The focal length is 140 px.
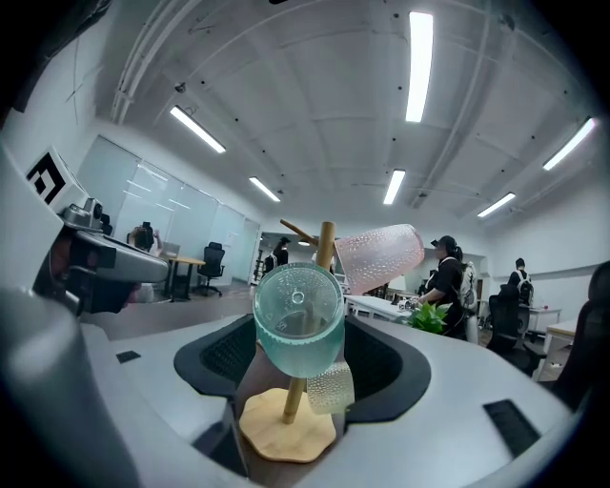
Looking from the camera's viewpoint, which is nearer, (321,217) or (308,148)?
(308,148)

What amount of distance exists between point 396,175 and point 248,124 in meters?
3.12

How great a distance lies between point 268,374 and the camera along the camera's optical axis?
0.961 feet

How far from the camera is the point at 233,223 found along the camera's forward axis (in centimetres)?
414.7

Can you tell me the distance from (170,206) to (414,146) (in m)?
5.19

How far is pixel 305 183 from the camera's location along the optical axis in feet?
14.32

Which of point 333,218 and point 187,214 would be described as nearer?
point 187,214

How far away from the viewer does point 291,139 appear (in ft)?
9.22

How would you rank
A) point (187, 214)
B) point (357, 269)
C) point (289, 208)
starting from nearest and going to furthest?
point (357, 269), point (187, 214), point (289, 208)

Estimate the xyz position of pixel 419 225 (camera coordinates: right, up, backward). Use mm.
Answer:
(3541, 591, -3621)

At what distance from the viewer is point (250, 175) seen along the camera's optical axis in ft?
13.50

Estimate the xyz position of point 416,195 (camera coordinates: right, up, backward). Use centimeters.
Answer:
(313.8, 135.7, -326.1)

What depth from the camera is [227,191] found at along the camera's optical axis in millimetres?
3767

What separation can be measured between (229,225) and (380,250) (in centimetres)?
451.3

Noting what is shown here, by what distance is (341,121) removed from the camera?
214.2 cm

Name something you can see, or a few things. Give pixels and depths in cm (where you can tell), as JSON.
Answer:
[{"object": "pink cup", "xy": [381, 254], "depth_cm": 14.9}, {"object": "green cup", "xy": [297, 320]}]

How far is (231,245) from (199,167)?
7.731ft

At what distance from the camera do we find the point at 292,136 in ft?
8.95
